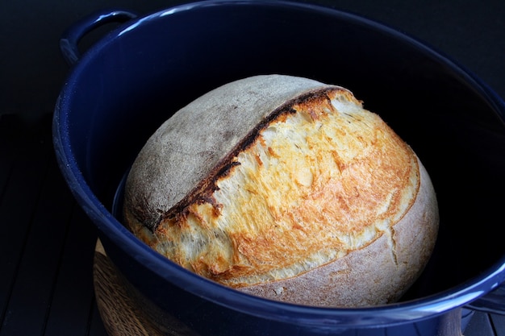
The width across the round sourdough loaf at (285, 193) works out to 21 cm.
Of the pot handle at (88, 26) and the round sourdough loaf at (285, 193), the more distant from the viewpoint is the pot handle.
